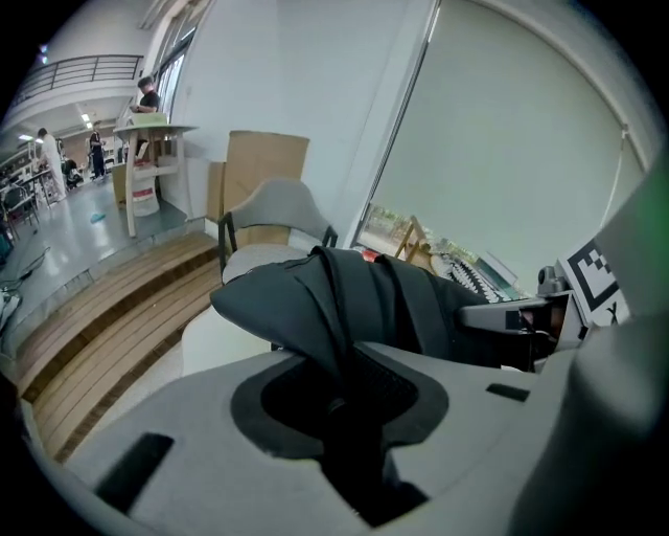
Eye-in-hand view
### Compute the depth of the surface at (210, 252) in camera coordinates.
(1) 40.9 inches
(2) 10.2 inches
(3) 20.4 inches
1

### Find the depth of the surface at (419, 192).
(1) 75.4 inches
(2) 30.6 inches
(3) 48.1 inches
(4) 19.5 inches
2

### Give me the range from the camera to the surface at (305, 208).
(1) 72.0 inches
(2) 48.5 inches
(3) 32.6 inches
3

### What's the z-distance of the surface at (365, 216) from the camera?
(1) 10.3 inches
(2) 39.6 inches
(3) 20.2 inches
(4) 77.7 inches
2

### What's the depth to the surface at (203, 237)?
(1) 4.9 inches
(2) 43.7 inches
(3) 10.1 inches
(4) 21.1 inches
2

### Calculate the distance from the surface at (365, 216) to the surface at (211, 284).
(1) 44.6 inches
(2) 21.7 inches
1

